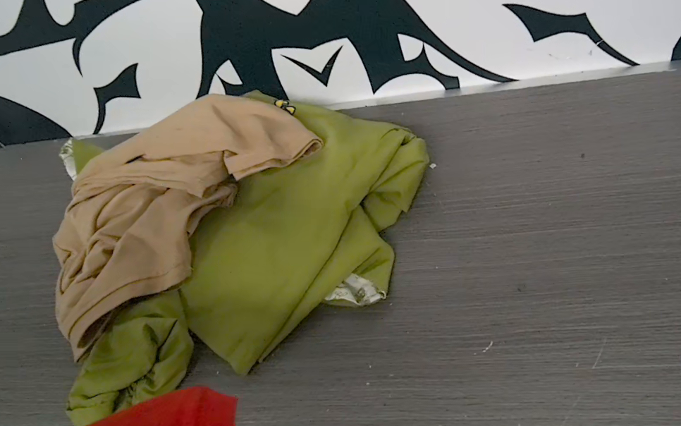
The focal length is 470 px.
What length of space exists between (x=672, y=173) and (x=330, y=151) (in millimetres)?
352

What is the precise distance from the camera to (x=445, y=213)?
1.599 feet

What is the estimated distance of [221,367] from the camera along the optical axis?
0.486 m

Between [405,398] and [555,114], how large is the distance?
1.101 feet

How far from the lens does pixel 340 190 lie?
1.596 ft

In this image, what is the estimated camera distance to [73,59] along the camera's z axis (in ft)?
2.428

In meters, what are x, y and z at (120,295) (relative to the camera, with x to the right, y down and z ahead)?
(-0.195, 0.072, 0.490)

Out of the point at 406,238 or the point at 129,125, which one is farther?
the point at 129,125

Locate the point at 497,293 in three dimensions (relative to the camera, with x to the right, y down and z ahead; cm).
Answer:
(14.6, 7.1, 41.6)

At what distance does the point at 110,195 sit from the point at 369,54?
1.078 feet

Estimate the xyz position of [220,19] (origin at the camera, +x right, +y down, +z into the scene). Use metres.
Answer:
(-0.139, -0.224, 0.632)

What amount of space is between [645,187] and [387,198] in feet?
0.861

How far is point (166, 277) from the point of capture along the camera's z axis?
0.502 m

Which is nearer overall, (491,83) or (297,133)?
(297,133)

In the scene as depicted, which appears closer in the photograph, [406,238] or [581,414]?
[581,414]

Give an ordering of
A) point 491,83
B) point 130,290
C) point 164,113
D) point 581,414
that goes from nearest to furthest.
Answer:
point 581,414 → point 130,290 → point 491,83 → point 164,113

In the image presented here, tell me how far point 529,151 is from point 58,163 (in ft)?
2.206

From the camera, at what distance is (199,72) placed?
707 mm

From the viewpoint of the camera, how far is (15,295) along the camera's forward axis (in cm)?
65.2

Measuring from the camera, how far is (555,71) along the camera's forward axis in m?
0.554

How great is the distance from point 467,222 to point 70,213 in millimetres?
420

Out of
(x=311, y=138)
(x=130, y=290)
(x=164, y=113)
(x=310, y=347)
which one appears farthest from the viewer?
(x=164, y=113)

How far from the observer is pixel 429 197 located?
1.667ft
